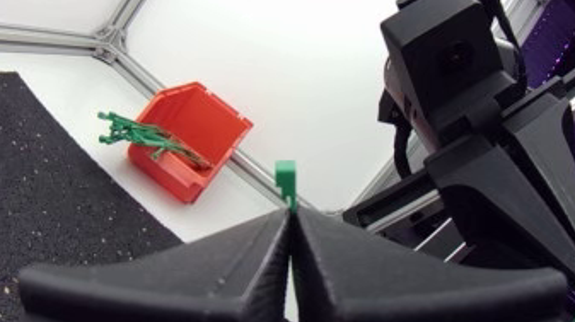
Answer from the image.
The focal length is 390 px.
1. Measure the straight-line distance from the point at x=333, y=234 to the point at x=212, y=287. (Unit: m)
0.038 metres
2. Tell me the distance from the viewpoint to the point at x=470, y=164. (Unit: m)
0.146 metres
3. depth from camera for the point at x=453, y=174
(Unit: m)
0.149 metres
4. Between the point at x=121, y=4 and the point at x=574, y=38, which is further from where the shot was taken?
The point at x=574, y=38
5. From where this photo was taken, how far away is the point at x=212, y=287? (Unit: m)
0.048 metres
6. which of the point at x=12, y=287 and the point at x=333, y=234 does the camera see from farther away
The point at x=12, y=287
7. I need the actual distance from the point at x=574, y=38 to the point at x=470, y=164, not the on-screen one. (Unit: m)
2.928 metres
